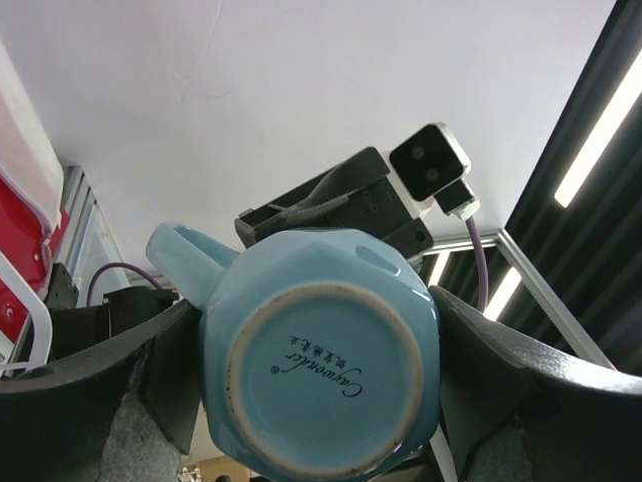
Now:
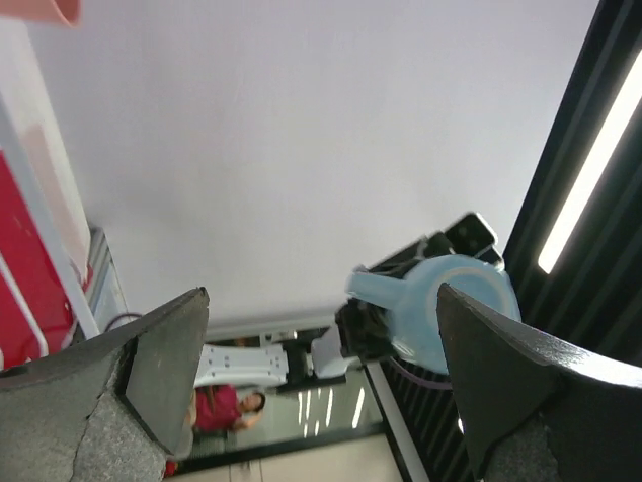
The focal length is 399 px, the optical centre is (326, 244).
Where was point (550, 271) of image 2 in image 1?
[568, 204]
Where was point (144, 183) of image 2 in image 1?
[119, 113]
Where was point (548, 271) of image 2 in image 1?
[565, 205]
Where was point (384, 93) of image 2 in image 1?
out of view
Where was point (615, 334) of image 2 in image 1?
[629, 271]
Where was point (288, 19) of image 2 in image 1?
out of view
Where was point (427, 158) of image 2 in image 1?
[447, 80]
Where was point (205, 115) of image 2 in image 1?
[182, 29]
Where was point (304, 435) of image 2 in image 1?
hidden
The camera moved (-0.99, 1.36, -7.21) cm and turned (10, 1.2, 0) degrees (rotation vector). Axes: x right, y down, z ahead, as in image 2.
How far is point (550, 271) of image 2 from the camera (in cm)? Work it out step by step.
Match in image 1: (568, 204)
Lens distortion: small
Without the rotation = (568, 204) rotated by (-10, -1.2, 0) degrees = (556, 274)
Disparity in x = 556 − 550 = 6 px, too small to triangulate
Depth ≈ 224.4 cm
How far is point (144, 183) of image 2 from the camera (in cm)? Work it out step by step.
Match in image 1: (119, 113)
Lens distortion: small
Without the rotation = (119, 113) rotated by (-10, -1.2, 0) degrees = (117, 186)
Disparity in x = 117 − 144 = -27 px
Pixels from centre = 117 − 326 = -209 px
Depth = (focal length × move right − pixels from centre × move ahead) / disparity = (399 × (-0.99) − (-209) × (-7.21)) / (-27) = (-395.01 − 1506.89) / (-27) = -1901.9 / (-27) = 70.4 cm
